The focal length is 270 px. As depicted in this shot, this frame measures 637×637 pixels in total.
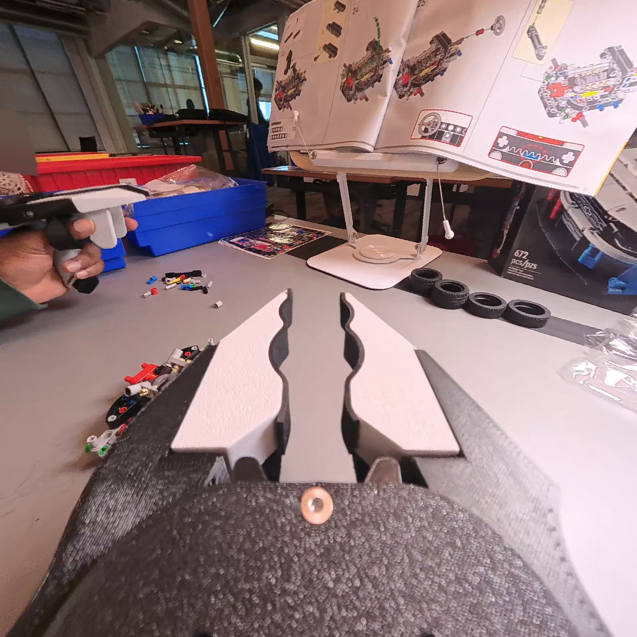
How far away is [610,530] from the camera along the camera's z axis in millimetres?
150

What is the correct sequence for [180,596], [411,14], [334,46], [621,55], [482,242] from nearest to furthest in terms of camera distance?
[180,596] < [621,55] < [411,14] < [334,46] < [482,242]

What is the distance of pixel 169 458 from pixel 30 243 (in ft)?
1.187

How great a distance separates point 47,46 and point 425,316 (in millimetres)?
8459

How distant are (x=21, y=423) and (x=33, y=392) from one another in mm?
36

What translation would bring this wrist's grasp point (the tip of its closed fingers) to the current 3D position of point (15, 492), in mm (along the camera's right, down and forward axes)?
(-197, 127, 21)

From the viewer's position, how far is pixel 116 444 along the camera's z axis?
64 millimetres

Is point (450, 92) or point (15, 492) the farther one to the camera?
point (450, 92)

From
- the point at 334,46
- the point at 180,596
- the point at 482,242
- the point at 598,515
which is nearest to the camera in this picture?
the point at 180,596

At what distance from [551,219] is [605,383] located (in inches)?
8.72

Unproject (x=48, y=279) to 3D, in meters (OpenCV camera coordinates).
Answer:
(-0.309, -0.044, 0.306)

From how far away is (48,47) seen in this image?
490.6 cm

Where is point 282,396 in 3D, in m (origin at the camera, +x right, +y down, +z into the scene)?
(-0.010, 0.022, 0.076)

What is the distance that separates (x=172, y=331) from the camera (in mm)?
316

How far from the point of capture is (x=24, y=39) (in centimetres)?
469.2

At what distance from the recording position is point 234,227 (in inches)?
23.95

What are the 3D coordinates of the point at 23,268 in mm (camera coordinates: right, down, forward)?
(-311, -52, 281)

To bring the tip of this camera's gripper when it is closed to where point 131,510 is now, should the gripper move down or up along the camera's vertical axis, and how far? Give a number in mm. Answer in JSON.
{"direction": "down", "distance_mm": 52}

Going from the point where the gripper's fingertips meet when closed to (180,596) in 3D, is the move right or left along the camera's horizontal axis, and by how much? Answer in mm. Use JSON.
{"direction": "left", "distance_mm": 20}

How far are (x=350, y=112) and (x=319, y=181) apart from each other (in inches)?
73.56

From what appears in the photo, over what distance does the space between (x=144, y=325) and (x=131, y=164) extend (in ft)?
2.057

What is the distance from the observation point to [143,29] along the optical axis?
488.3 centimetres

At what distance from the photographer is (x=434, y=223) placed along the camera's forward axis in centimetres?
195.8

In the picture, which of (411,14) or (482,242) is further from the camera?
(482,242)

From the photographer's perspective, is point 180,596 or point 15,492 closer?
point 180,596

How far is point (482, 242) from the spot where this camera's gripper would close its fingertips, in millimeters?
2038

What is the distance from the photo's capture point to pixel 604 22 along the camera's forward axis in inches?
9.73
